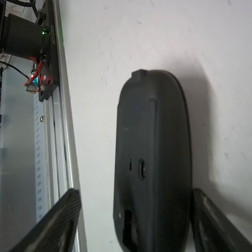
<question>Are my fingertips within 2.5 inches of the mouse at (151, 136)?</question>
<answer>yes</answer>
